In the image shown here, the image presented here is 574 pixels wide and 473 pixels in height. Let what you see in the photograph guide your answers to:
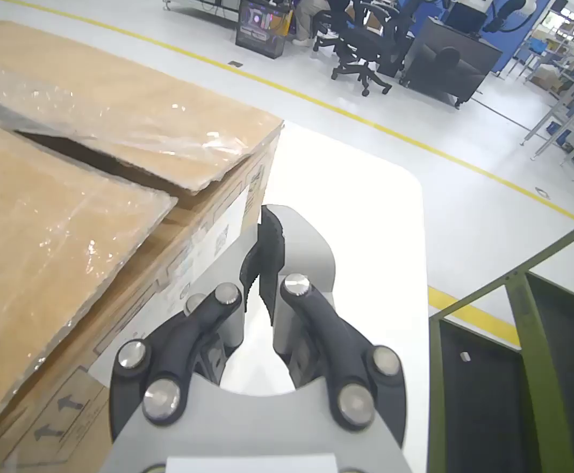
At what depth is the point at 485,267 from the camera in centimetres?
158.7

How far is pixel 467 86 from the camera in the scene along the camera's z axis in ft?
8.852

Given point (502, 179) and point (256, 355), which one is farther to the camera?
point (502, 179)

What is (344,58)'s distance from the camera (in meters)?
2.477

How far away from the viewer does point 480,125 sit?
3263 mm

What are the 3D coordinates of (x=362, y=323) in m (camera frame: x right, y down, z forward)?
(0.083, 0.099, 0.303)

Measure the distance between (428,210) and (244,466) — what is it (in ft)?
6.349

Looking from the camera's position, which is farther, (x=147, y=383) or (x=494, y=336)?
(x=494, y=336)

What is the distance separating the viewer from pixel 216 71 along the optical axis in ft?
6.373

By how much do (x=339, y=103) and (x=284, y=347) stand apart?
255.6cm

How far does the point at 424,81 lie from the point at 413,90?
14.8cm

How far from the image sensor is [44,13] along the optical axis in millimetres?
1742

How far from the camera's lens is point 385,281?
35.3cm

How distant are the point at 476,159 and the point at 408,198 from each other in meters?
2.695

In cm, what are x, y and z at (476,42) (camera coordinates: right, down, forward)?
(189.6, -192.3, 248.7)

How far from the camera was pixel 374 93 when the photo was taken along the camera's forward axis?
2.715 m

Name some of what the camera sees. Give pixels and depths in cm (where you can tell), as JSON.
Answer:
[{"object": "box", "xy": [38, 166]}, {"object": "green cart", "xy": [521, 327], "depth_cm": 64.7}]

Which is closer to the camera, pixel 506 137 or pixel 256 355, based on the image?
pixel 256 355
